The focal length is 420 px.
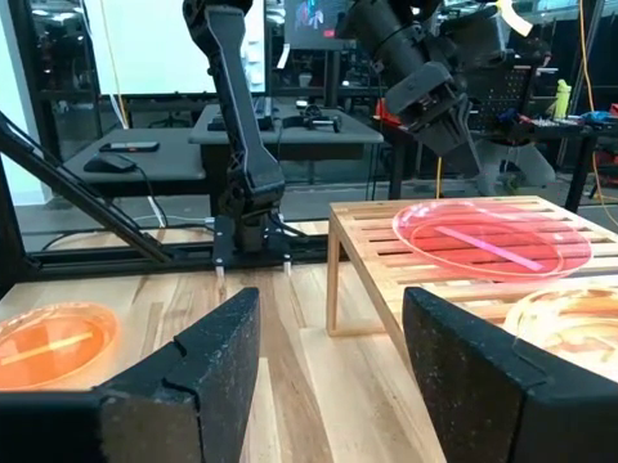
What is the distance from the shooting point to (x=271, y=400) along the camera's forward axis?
0.415 metres

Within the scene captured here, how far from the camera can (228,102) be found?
0.604 metres

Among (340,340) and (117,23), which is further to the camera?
(117,23)

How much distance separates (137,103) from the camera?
2.888 m

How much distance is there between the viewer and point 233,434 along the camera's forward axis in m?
0.076

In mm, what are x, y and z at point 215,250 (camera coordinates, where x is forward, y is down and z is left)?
(672, 30, 151)

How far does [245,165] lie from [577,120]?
273.4cm

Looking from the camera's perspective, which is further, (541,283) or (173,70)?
(173,70)

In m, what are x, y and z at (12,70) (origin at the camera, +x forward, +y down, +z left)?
(2.720, -1.083, 1.992)

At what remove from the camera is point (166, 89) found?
2869 mm

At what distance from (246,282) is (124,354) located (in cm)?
20.6

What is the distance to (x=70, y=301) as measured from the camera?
1.854 feet

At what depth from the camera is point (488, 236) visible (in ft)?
1.226

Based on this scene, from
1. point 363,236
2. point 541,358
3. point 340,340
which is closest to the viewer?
point 541,358

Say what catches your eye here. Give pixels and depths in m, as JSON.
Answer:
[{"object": "plate", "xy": [493, 239], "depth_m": 0.371}]

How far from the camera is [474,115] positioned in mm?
2284

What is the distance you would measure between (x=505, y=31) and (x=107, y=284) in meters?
0.597

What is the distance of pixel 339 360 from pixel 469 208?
217 millimetres
